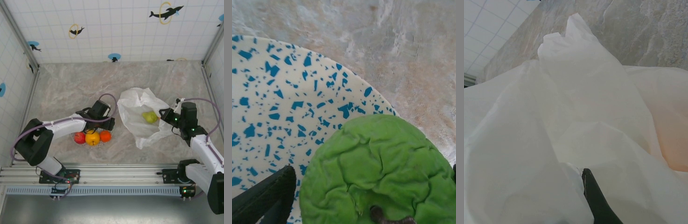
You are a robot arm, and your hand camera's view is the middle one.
**Question:** Gripper tips nearest to the speckled plate seen at (262, 106) or the wrinkled green fruit seen at (380, 172)? Answer in a sentence.
**Answer:** The wrinkled green fruit is the closer one.

